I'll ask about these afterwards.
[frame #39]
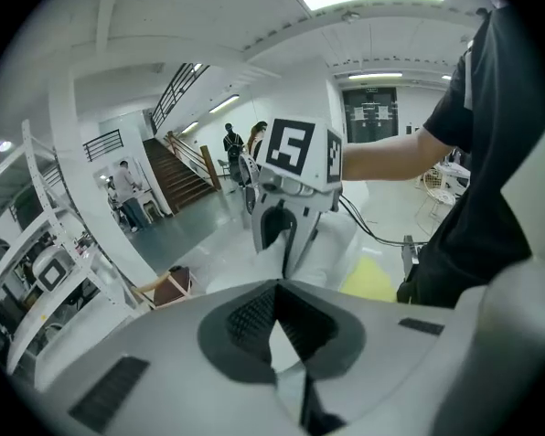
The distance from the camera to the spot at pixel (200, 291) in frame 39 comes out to 4.7ft.
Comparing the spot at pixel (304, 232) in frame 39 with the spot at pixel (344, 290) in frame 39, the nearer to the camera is the spot at pixel (304, 232) in frame 39.
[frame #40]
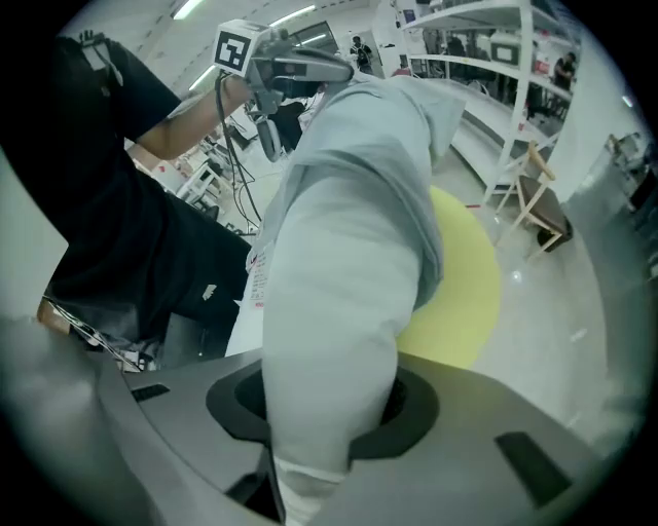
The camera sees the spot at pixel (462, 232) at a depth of 1.0ft.
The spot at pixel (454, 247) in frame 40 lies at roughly 0.9ft from the camera.
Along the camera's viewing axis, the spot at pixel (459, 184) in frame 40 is 3.6ft out.
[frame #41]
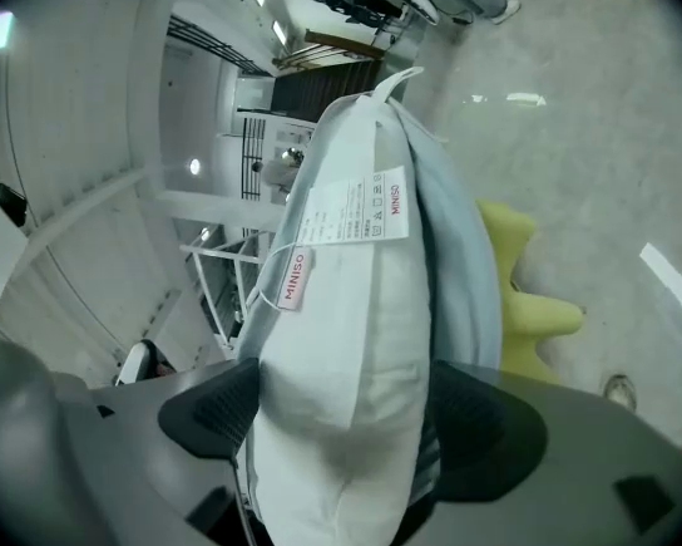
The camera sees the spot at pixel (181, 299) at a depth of 7.7ft.
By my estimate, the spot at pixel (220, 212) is 6.1ft from the camera.
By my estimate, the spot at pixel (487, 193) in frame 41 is 2.7ft from the camera.
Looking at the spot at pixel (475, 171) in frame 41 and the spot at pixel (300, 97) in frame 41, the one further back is the spot at pixel (300, 97) in frame 41.
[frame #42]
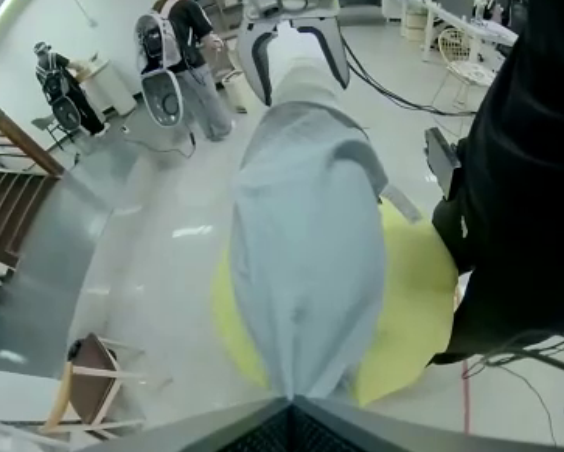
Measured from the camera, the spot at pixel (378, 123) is 6.7ft away.
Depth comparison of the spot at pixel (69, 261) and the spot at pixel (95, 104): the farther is the spot at pixel (95, 104).
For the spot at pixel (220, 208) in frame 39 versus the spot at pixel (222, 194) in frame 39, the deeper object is the spot at pixel (222, 194) in frame 39.
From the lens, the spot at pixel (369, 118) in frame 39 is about 11.6ft away.
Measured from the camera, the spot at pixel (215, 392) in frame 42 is 3.5ft away.
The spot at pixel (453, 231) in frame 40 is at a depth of 1.0ft.
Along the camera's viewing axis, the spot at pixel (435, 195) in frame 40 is 1.2ft out.
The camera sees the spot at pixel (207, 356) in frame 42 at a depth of 3.9ft.
